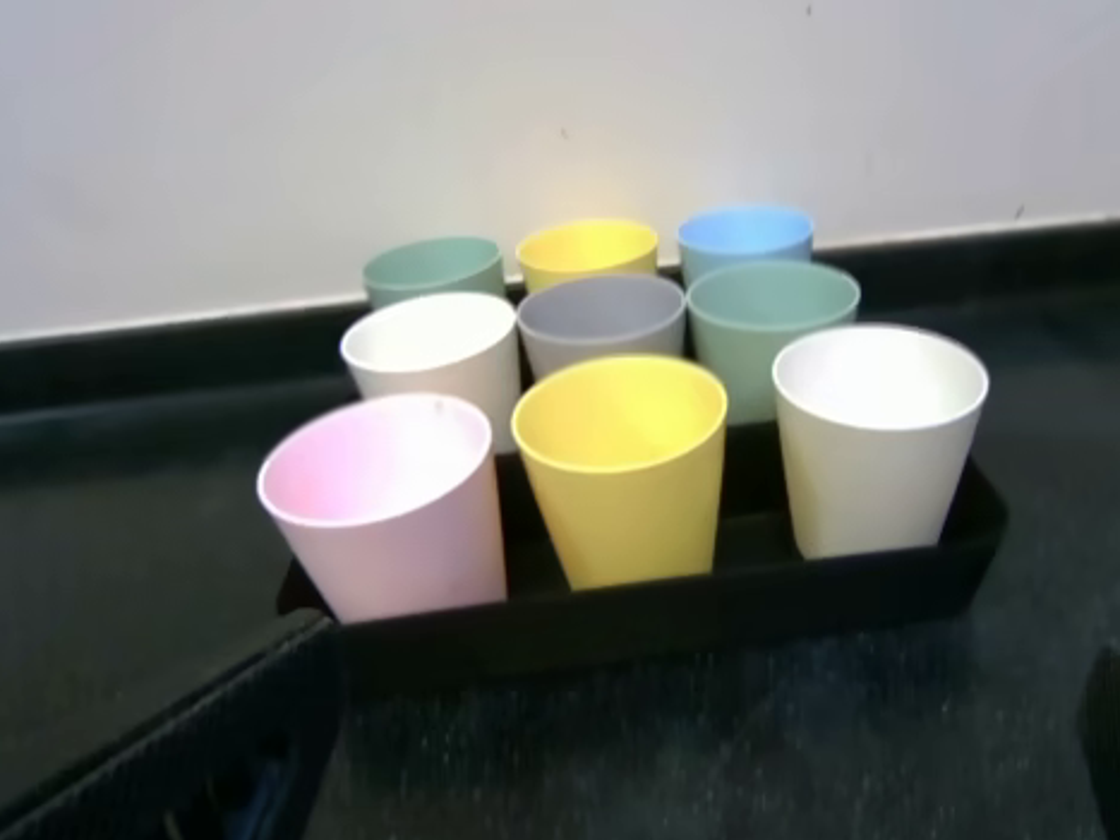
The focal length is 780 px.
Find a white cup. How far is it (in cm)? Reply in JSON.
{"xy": [876, 382], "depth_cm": 31.5}
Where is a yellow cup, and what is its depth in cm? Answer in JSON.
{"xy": [622, 418], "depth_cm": 31.0}
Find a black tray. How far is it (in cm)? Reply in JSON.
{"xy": [771, 596], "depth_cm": 27.4}
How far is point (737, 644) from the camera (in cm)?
28.7
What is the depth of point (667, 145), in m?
0.471
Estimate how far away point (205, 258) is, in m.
0.483
